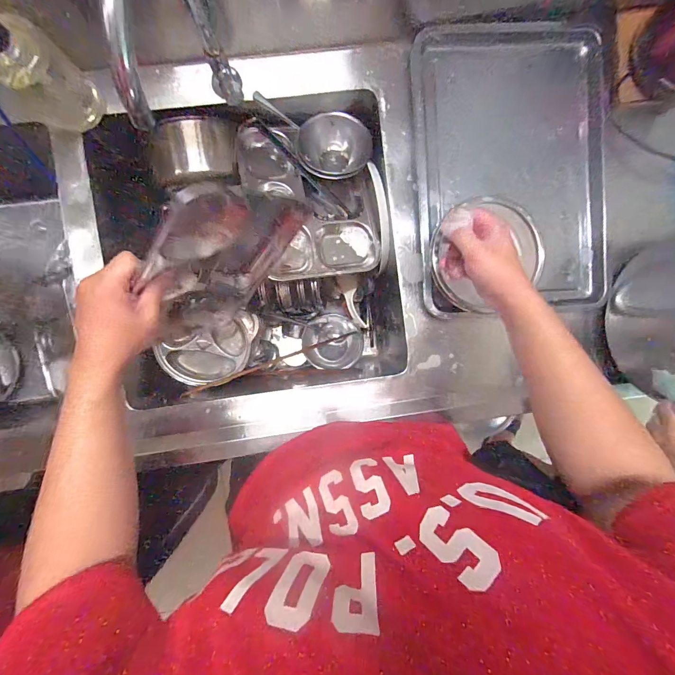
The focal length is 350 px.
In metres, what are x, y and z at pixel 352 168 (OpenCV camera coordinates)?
(0.030, -0.330, 0.684)

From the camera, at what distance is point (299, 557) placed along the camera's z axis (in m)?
0.259

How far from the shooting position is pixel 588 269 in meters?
0.609

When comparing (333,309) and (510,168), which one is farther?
(333,309)

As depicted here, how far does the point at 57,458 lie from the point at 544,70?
0.886 m

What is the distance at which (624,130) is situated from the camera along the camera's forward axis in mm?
619

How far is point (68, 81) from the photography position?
50.5 centimetres

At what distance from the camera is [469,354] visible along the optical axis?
0.623m

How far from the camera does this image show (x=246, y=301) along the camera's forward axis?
626 millimetres

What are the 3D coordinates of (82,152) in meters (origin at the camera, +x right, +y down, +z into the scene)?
(-0.416, -0.302, 0.570)

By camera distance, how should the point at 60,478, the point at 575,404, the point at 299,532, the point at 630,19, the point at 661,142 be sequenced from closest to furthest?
the point at 299,532, the point at 60,478, the point at 575,404, the point at 630,19, the point at 661,142

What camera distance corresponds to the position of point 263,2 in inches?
23.83

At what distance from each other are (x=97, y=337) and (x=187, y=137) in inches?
17.28

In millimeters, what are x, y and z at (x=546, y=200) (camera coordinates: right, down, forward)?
(359, -235, 599)

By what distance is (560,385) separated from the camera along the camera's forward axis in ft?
1.331

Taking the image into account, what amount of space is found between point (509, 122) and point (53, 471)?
2.671ft

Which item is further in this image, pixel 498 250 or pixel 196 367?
pixel 196 367

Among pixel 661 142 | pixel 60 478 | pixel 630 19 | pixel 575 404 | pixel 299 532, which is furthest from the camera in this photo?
pixel 661 142

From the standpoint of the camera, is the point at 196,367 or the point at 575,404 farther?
the point at 196,367

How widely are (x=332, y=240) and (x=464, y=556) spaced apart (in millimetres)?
555

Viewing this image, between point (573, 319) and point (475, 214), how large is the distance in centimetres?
33.4

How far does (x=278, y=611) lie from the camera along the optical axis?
215 mm

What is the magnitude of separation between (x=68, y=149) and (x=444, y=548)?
2.439ft
